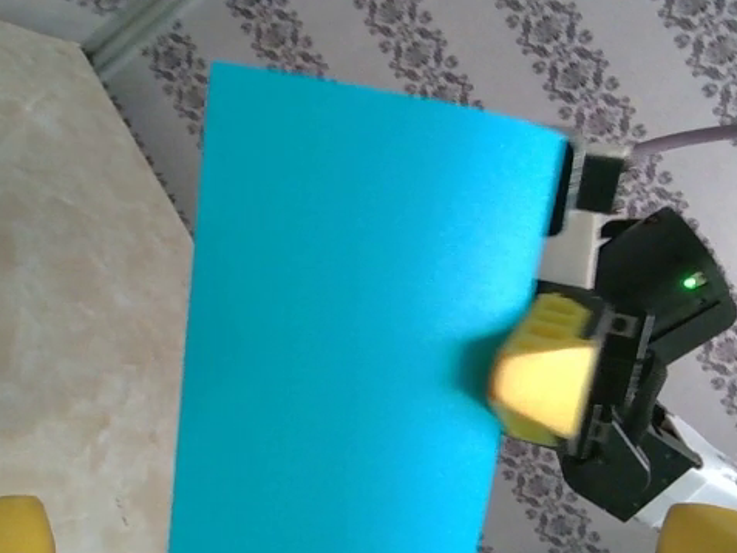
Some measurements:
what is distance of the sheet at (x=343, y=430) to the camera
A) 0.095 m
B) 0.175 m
B) 0.175 m
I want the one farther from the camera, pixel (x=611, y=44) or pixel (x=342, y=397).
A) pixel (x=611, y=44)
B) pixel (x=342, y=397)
A) pixel (x=611, y=44)
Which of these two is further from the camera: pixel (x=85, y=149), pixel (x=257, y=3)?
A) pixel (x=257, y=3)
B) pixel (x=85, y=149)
A) pixel (x=257, y=3)
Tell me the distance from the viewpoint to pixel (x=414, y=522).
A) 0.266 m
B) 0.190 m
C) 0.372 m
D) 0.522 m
B) 0.190 m
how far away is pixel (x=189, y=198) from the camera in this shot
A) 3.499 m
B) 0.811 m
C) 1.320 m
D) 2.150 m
B) 0.811 m
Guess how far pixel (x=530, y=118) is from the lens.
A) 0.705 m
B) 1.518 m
A) 0.705 m
